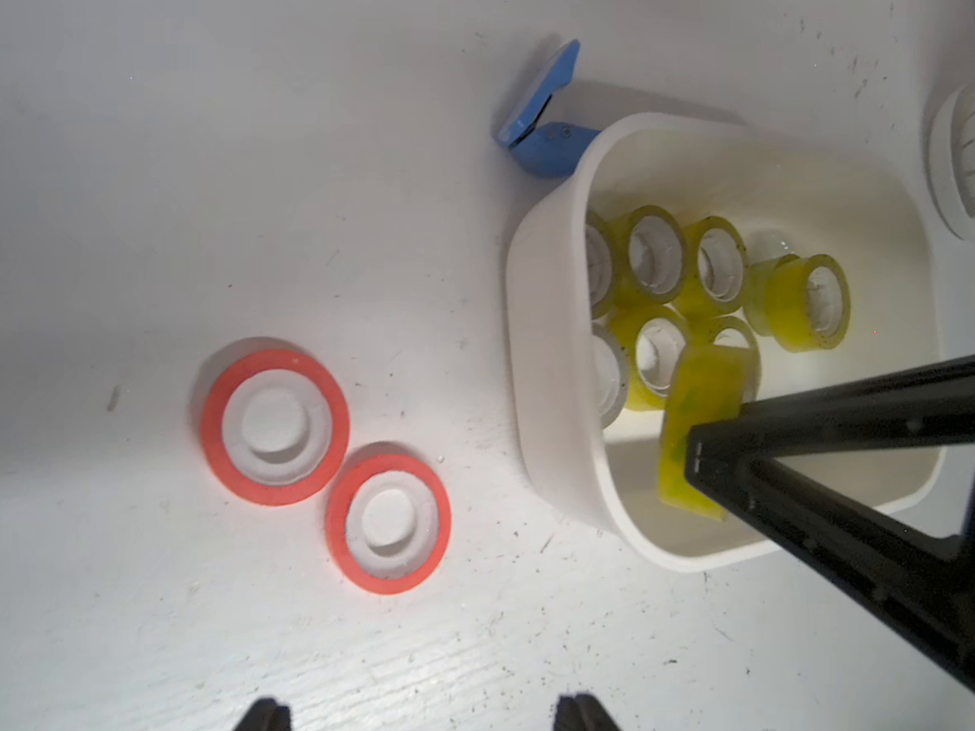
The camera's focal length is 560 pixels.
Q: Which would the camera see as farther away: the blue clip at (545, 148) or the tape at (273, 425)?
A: blue clip
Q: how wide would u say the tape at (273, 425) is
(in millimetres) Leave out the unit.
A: 52
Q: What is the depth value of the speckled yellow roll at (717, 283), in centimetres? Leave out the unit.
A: 30.7
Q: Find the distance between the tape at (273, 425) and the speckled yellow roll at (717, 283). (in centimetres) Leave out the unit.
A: 24.7
